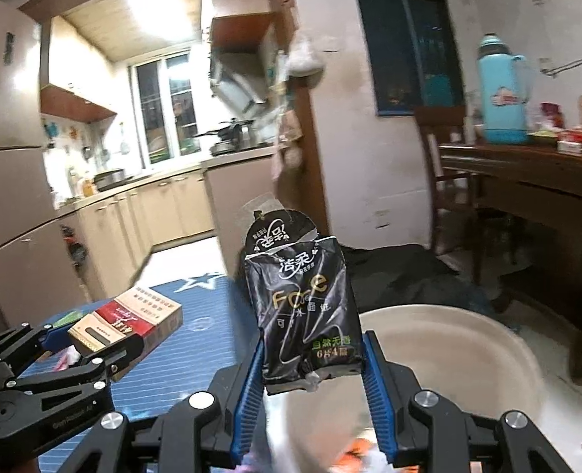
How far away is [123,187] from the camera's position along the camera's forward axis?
96.26 inches

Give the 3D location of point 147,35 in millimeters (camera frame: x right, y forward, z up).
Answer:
(-1510, 2381, 2103)

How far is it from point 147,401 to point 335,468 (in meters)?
0.26

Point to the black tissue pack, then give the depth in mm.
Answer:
(306,309), 115 mm

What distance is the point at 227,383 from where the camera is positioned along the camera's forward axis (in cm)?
8.4

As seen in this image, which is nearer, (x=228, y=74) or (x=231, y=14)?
(x=231, y=14)

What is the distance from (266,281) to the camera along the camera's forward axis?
0.13 m

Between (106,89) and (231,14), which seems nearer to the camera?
(231,14)

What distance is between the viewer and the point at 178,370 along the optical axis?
0.38 meters

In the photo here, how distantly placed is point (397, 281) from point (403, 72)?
1.24m

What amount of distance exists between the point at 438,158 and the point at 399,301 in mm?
999

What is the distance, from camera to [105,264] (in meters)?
1.76

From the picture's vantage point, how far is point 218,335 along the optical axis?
0.46 m

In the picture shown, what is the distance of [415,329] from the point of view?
1.100 ft

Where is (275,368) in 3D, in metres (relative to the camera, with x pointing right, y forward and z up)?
(-0.006, 0.103, -0.047)

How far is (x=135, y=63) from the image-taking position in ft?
9.45

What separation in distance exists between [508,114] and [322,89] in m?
0.95

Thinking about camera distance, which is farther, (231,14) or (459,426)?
(231,14)
